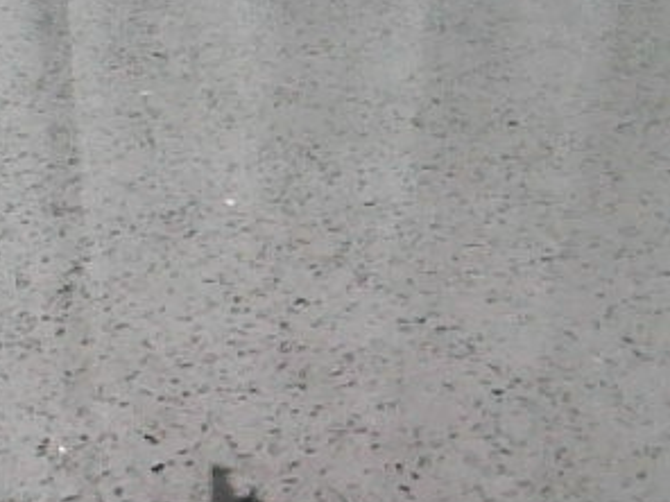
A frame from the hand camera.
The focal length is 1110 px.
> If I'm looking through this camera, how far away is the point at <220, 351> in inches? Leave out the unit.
9.7
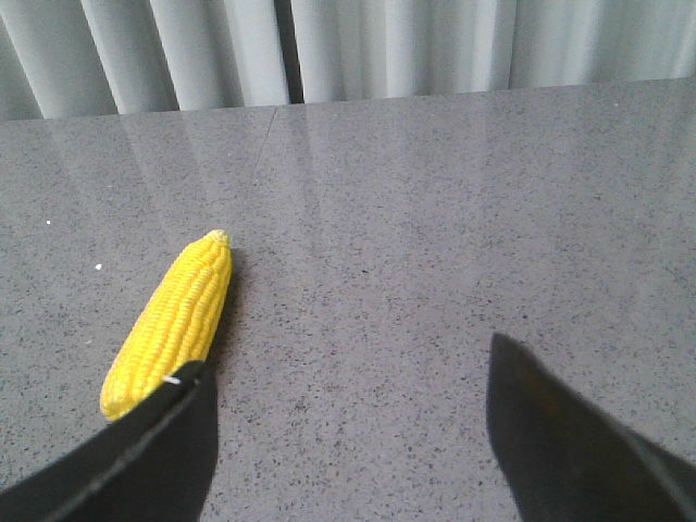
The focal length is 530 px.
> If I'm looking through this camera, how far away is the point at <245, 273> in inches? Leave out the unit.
17.4
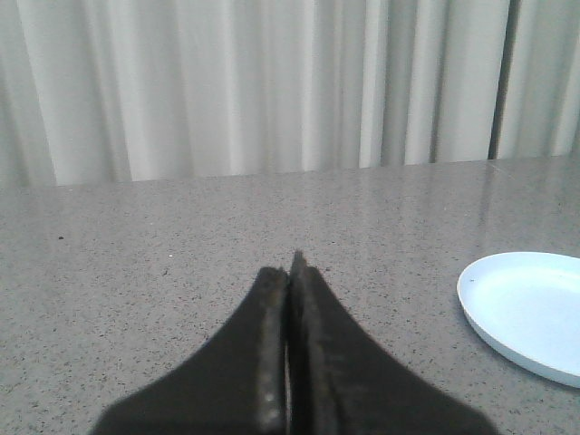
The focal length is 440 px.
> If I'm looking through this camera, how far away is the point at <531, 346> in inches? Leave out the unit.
14.7
